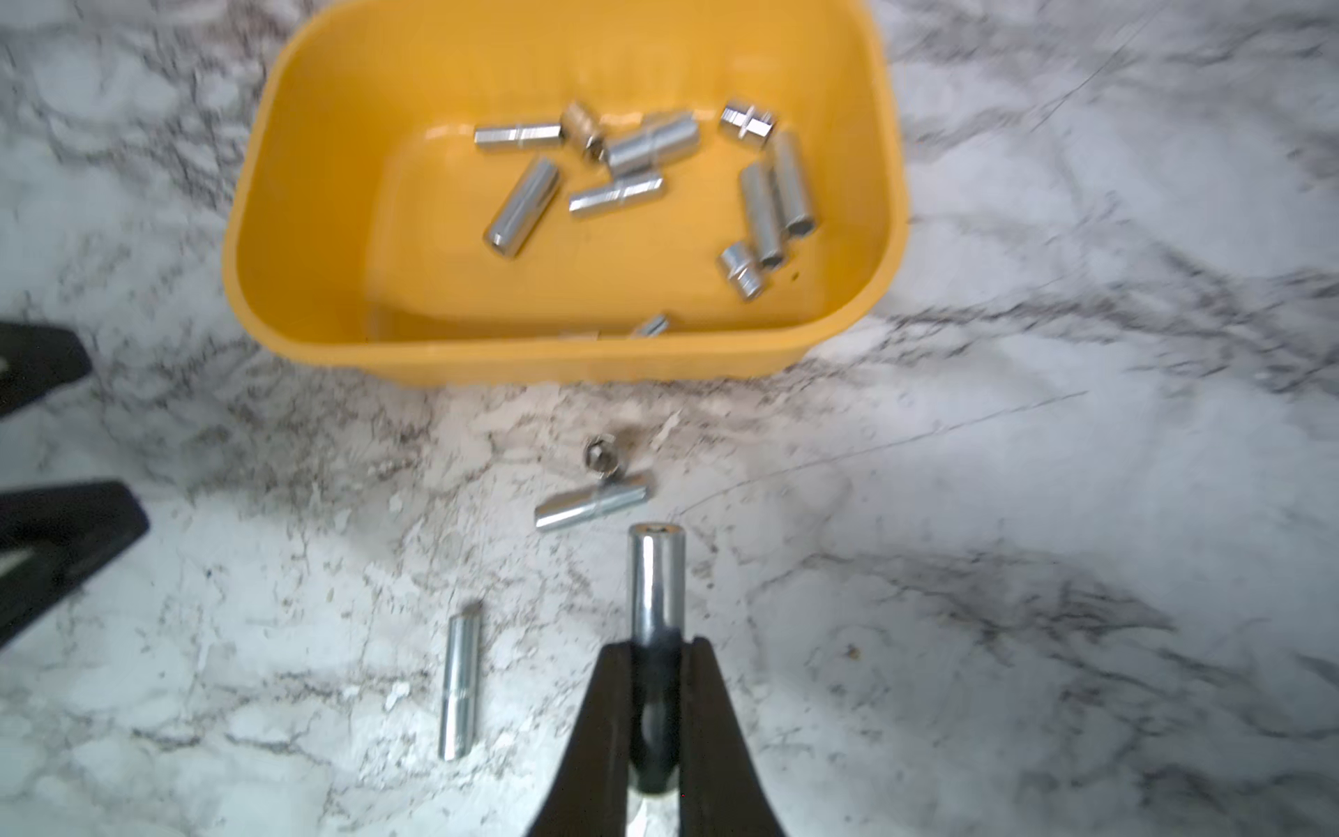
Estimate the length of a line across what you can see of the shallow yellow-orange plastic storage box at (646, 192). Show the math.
True size ≈ 24.3 cm
Endpoints: (236, 192), (906, 192)
Size in the image = 906 - 236 = 670 px
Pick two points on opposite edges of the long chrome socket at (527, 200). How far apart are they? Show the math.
True size ≈ 5.0 cm
Endpoints: (495, 250), (552, 163)
Size in the image = √((552 - 495)² + (250 - 163)²) = 104 px
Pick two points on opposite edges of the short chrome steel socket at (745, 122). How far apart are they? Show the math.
True size ≈ 2.7 cm
Endpoints: (722, 112), (771, 134)
Size in the image = √((771 - 722)² + (134 - 112)²) = 54 px
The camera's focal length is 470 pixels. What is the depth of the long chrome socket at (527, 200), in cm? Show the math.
Depth = focal length · true size / size in the image = 470 · 5.0 / 104 = 22.6 cm
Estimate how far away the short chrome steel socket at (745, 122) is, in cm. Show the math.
Depth = focal length · true size / size in the image = 470 · 2.7 / 54 = 23.5 cm
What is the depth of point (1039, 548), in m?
0.19
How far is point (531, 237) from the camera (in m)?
0.24
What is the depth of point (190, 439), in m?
0.23
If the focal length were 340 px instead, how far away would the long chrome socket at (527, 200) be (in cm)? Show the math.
Depth = focal length · true size / size in the image = 340 · 5.0 / 104 = 16.3 cm
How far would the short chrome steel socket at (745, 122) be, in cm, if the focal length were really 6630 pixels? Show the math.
Depth = focal length · true size / size in the image = 6630 · 2.7 / 54 = 331.5 cm
